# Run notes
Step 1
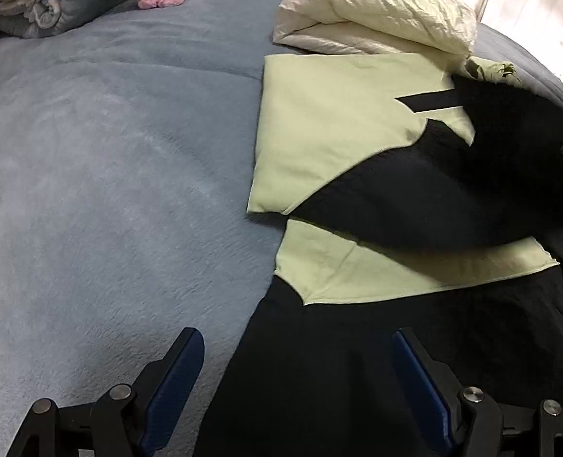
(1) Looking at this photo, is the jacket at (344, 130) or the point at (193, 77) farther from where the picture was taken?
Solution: the point at (193, 77)
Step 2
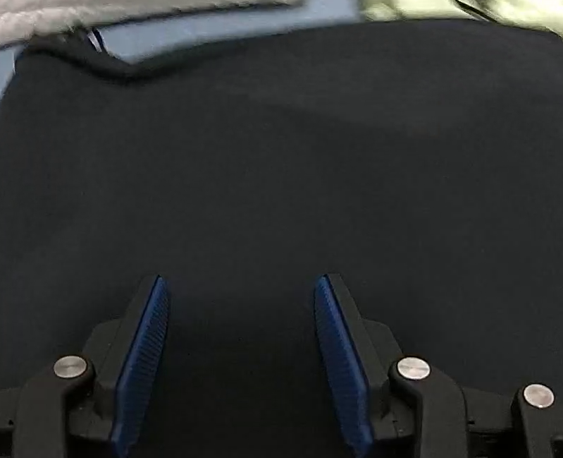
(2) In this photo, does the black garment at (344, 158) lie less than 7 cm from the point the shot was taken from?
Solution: no
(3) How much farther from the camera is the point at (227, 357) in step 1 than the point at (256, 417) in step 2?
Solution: 2.6 cm
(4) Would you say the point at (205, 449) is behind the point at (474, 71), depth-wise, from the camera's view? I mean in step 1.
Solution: no
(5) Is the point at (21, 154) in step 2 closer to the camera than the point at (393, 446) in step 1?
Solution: no
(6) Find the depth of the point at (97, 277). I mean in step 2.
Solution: roughly 12.8 cm
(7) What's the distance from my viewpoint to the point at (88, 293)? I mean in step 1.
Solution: roughly 14.5 cm
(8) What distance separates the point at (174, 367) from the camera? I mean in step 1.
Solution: roughly 8.3 cm
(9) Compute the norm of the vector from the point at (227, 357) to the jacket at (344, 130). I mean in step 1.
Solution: roughly 17.4 cm
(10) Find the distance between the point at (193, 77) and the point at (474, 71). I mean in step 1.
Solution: roughly 40.3 cm
